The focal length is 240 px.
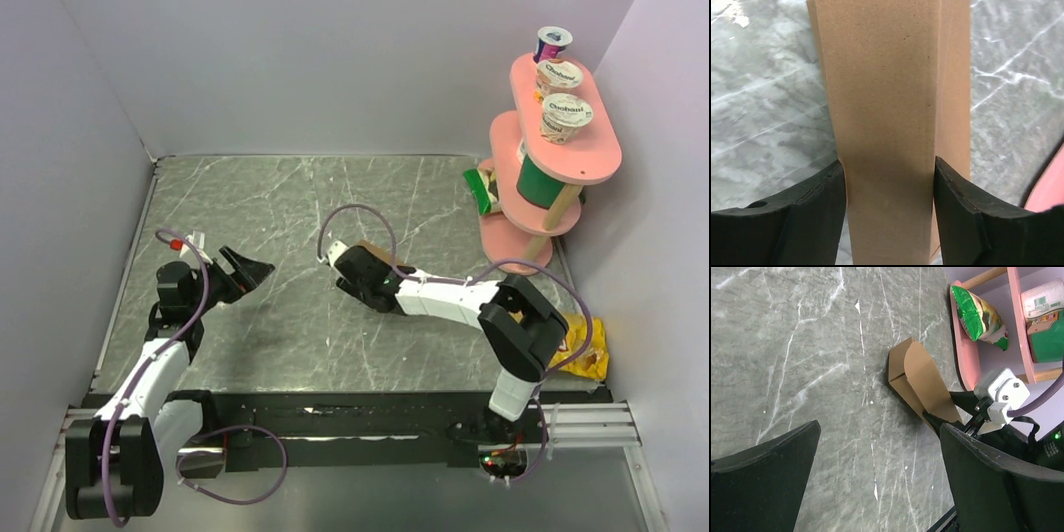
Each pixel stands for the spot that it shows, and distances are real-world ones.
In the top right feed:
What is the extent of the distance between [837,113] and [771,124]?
71 mm

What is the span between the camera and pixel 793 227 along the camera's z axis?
0.072 meters

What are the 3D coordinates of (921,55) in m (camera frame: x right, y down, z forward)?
(0.015, -0.033, 0.101)

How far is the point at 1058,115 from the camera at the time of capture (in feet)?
1.186

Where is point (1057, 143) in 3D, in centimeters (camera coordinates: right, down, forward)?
(28.6, 1.8, 38.5)

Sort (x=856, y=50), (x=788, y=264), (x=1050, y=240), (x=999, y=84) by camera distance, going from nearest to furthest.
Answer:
1. (x=1050, y=240)
2. (x=788, y=264)
3. (x=856, y=50)
4. (x=999, y=84)

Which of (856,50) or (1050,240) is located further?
(856,50)

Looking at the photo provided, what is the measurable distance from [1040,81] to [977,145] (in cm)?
13.5

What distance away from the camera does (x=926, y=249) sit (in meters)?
0.143

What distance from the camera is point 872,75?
0.106m

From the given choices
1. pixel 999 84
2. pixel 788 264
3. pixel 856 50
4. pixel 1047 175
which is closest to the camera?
pixel 788 264

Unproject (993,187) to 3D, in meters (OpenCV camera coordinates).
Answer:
(0.144, 0.075, 0.317)

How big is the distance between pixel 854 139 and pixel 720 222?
77 millimetres

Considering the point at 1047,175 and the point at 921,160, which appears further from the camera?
the point at 1047,175

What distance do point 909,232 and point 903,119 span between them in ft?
0.230

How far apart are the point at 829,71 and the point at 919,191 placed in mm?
76

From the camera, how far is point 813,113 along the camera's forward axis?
0.174 meters

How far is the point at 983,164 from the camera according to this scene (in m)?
0.292

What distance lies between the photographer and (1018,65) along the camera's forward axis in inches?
10.96

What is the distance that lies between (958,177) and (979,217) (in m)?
0.044

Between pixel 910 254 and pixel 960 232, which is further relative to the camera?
pixel 910 254

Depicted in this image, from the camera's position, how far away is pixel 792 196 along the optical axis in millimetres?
86

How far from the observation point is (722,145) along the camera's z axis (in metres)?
0.151
